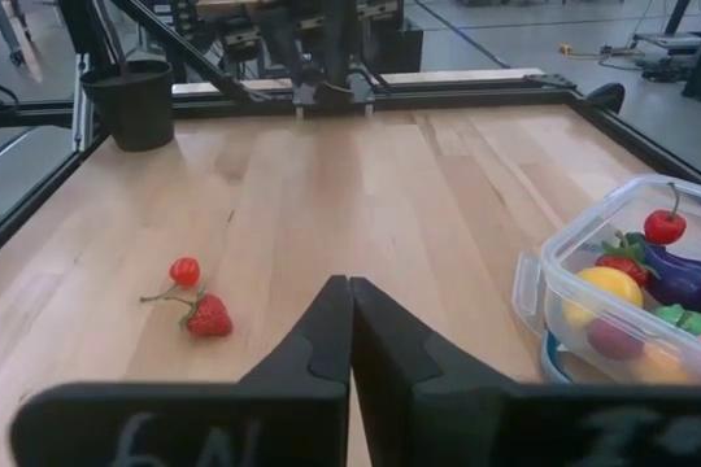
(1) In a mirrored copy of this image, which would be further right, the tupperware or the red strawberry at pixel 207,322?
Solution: the red strawberry
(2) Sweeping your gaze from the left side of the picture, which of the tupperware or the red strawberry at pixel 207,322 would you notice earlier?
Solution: the red strawberry
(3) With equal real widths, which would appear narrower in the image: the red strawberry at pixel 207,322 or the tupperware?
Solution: the red strawberry
